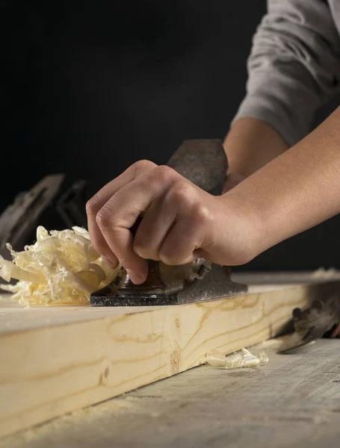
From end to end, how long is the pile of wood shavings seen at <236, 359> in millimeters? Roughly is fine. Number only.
51
